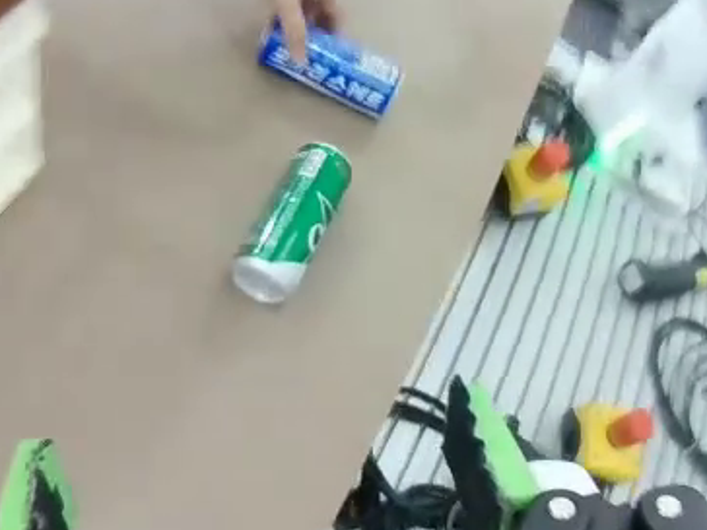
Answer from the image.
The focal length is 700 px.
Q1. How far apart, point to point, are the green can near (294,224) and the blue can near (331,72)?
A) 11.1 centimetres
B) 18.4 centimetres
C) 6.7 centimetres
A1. B)

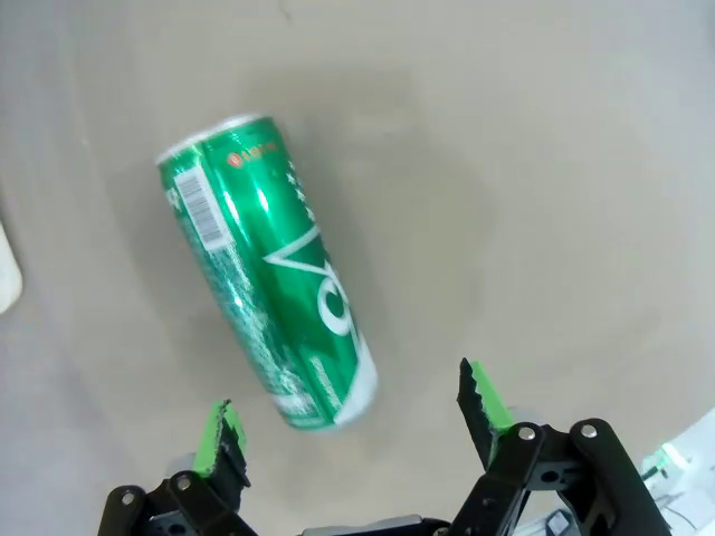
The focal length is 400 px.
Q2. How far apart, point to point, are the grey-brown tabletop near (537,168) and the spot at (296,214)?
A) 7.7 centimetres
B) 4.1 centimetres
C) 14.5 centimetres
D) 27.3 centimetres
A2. C)

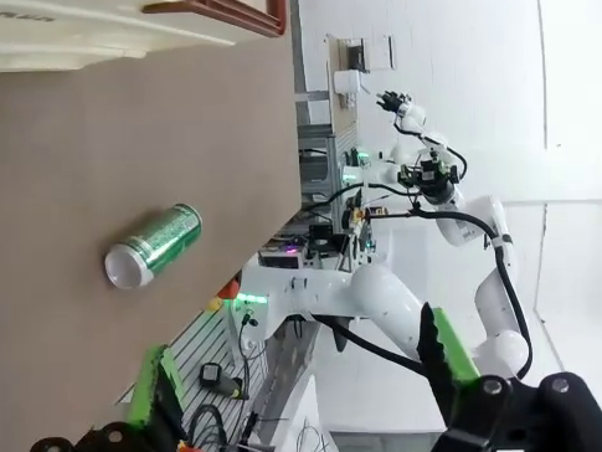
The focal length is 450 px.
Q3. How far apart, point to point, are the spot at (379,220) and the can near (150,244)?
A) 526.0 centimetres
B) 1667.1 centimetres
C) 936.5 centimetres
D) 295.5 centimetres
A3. D)

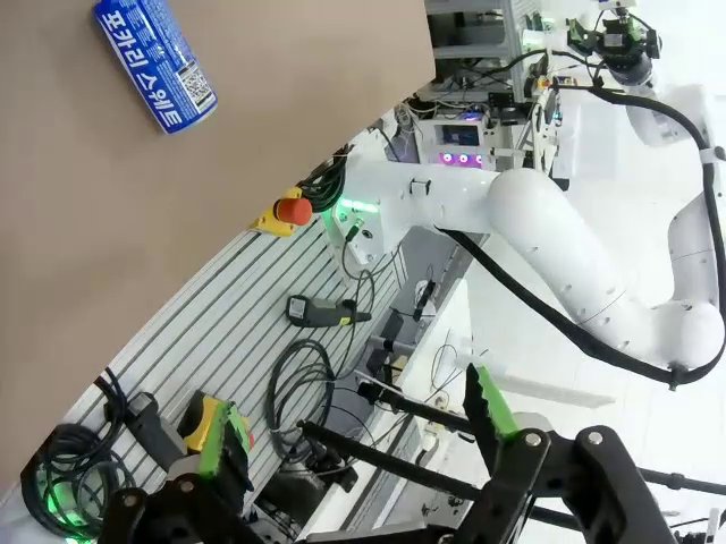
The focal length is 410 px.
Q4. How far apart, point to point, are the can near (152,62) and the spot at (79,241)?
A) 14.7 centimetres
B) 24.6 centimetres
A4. A)

